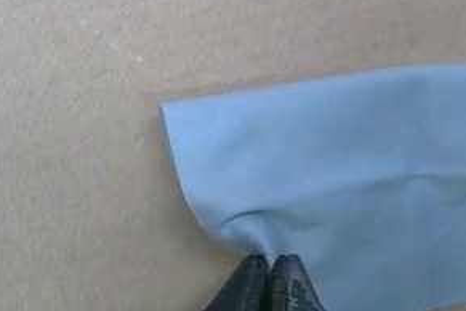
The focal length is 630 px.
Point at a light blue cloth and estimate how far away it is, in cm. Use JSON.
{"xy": [423, 189], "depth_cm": 17.0}
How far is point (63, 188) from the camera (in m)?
0.15
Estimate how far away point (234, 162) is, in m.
0.15
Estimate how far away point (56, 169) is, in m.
0.15
